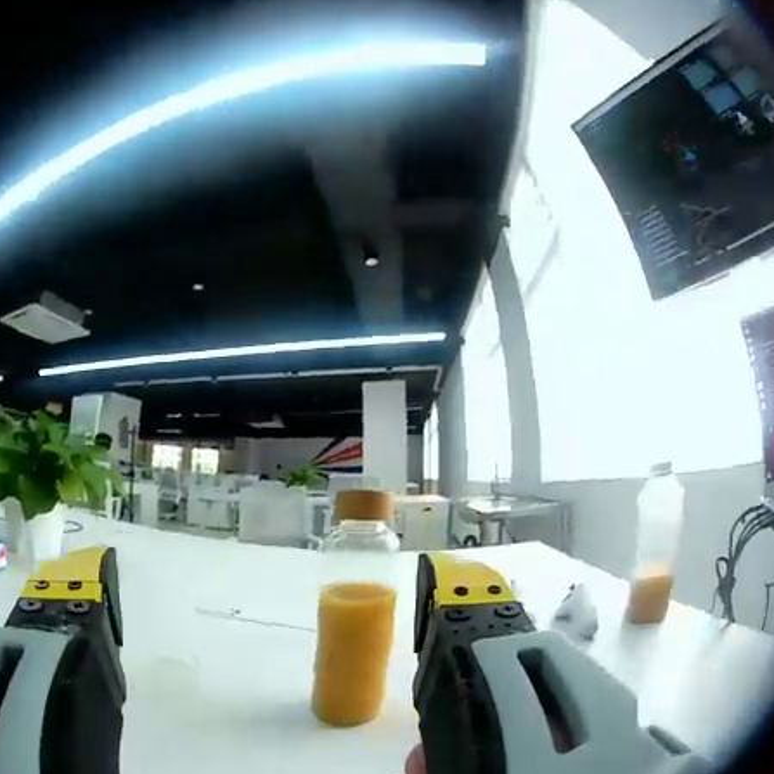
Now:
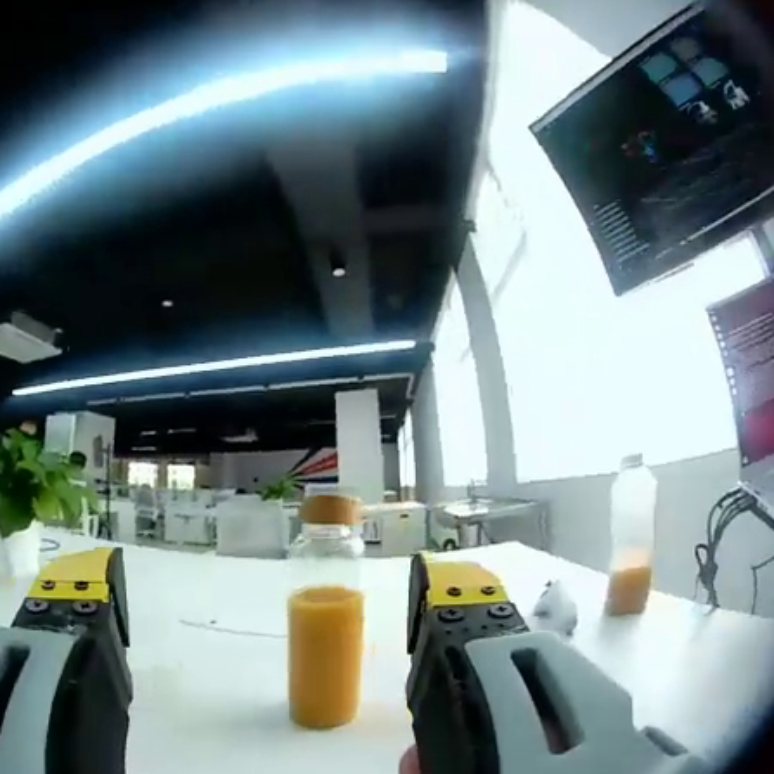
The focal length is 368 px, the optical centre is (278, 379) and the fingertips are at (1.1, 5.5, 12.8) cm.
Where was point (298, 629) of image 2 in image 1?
[328, 625]
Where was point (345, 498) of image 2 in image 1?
[380, 493]
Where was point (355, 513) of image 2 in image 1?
[391, 508]
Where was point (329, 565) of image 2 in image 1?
[361, 559]
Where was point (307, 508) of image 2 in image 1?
[345, 502]
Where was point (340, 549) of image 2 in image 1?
[374, 545]
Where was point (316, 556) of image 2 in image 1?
[350, 551]
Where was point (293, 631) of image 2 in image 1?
[322, 626]
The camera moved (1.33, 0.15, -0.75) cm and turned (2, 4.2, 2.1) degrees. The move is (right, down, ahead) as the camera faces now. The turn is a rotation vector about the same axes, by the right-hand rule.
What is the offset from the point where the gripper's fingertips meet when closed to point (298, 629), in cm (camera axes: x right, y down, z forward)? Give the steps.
Match in image 1: (328, 625)
Lens distortion: too large to triangulate
Depth by eye ≈ 24.9 cm
Right of the camera ≈ 1.7 cm
Down from the camera ≈ 20.3 cm
Offset = (right, down, depth) - fingertips = (1.7, 20.3, 24.9) - (1.1, 5.5, 12.8) = (0.6, 14.8, 12.1) cm
Between the fingers? no
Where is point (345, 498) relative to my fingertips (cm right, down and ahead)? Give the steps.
Match in image 1: (380, 493)
Lens distortion: too large to triangulate
Depth by eye ≈ 28.1 cm
Right of the camera ≈ 5.4 cm
Down from the camera ≈ 9.6 cm
Offset = (right, down, depth) - fingertips = (5.4, 9.6, 28.1) - (1.1, 5.5, 12.8) = (4.3, 4.1, 15.3) cm
Between the fingers? no
